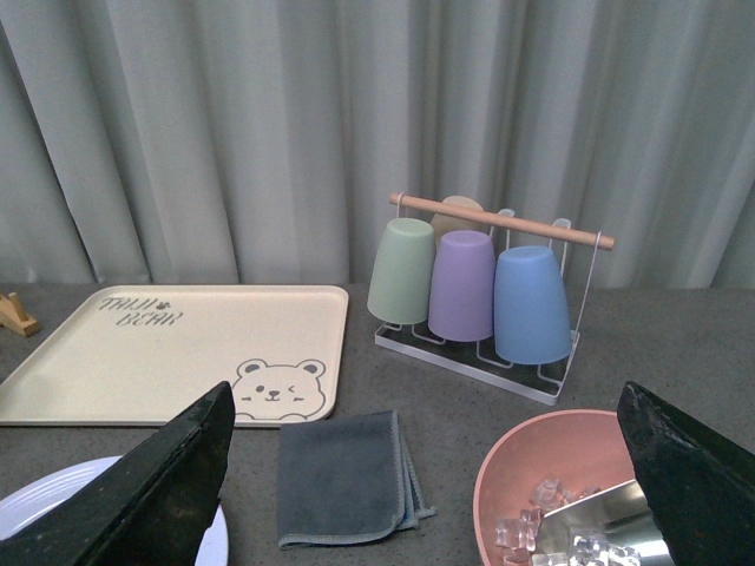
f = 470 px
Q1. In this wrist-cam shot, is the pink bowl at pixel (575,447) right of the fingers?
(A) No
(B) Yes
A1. (B)

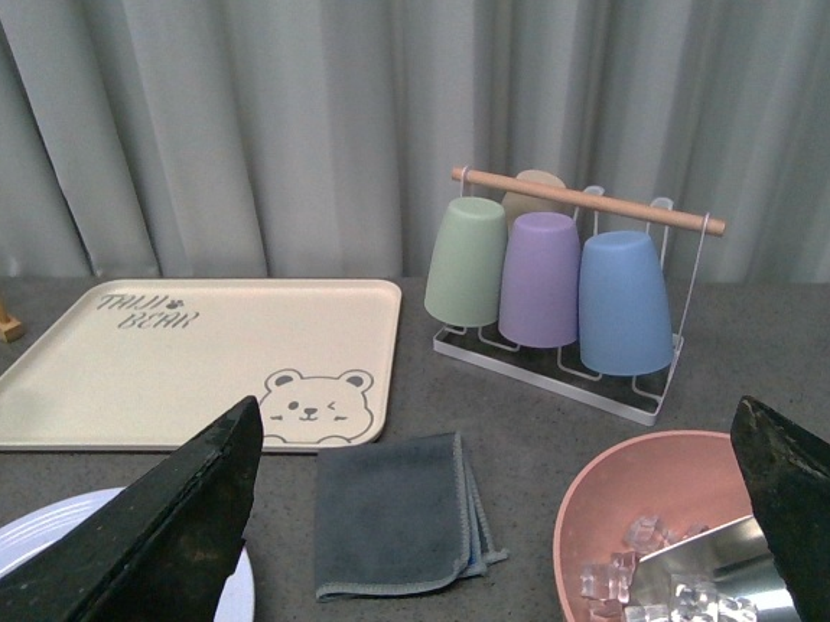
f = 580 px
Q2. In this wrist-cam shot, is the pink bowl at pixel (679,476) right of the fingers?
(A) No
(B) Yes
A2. (B)

